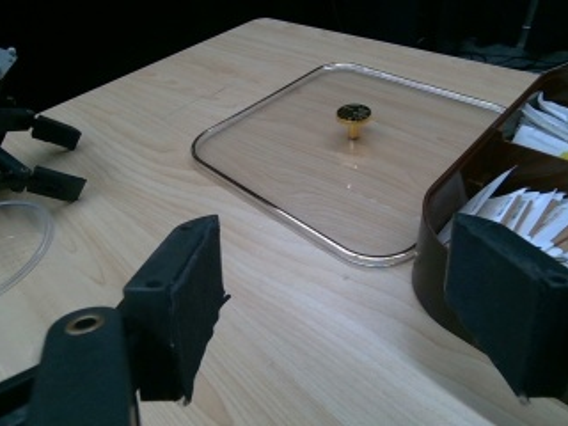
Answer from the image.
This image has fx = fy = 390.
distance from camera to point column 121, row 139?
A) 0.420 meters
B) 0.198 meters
A
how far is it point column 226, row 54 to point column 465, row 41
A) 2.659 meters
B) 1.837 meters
B
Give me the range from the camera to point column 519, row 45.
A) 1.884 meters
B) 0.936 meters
A
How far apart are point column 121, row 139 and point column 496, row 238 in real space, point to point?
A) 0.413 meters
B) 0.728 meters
A
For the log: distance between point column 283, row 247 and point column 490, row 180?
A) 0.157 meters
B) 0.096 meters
A
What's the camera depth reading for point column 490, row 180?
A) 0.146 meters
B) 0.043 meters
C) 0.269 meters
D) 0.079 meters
C
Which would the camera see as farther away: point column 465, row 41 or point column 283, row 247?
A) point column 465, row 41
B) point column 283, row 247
A
